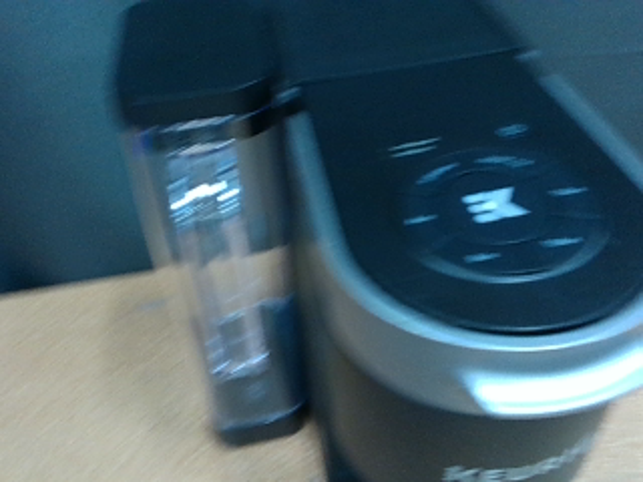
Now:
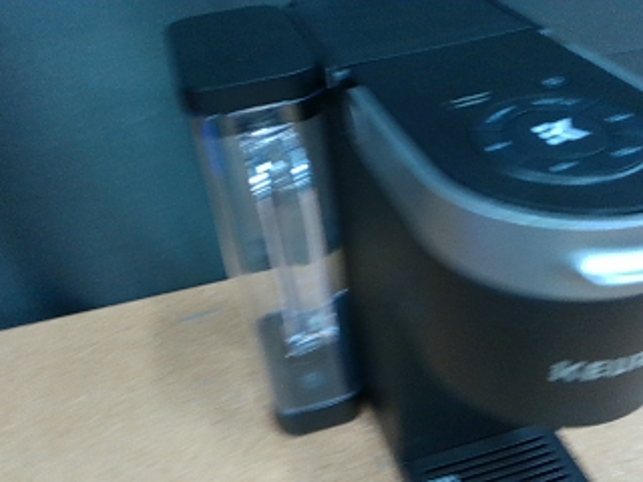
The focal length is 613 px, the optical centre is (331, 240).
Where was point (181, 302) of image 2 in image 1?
[145, 285]
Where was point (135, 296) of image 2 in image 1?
[99, 274]
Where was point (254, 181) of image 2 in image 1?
[175, 207]
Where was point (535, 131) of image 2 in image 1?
[467, 202]
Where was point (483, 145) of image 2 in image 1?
[404, 216]
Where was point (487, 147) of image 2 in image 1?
[407, 219]
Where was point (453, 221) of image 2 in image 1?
[352, 309]
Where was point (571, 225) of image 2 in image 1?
[470, 342]
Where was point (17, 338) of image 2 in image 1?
out of view
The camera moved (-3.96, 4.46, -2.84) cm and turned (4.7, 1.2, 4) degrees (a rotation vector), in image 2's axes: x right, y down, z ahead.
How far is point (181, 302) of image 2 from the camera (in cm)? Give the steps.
In image 1: (145, 285)
Lens distortion: small
Corrected for the turn = (145, 285) rotated by (-4.7, -1.2, -4) degrees = (134, 350)
Disparity in y = 350 − 302 = 48 px
Pixels from centre = 350 − 240 = 110 px
Depth = (focal length × move down − pixels from centre × move ahead) ÷ disparity = (613 × 4.46 − 110 × (-2.84)) ÷ 48 = (2733.98 − (-312.4)) ÷ 48 = 3046.38 ÷ 48 = 63.5 cm
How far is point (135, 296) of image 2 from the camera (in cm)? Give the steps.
In image 1: (99, 274)
Lens distortion: small
Corrected for the turn = (99, 274) rotated by (-4.7, -1.2, -4) degrees = (87, 342)
Disparity in x = 87 − 135 = -48 px
Pixels from centre = 87 − 331 = -244 px
Depth = (focal length × move right − pixels from centre × move ahead) ÷ disparity = (613 × (-3.96) − (-244) × (-2.84)) ÷ (-48) = (-2427.48 − 692.96) ÷ (-48) = -3120.44 ÷ (-48) = 65.0 cm
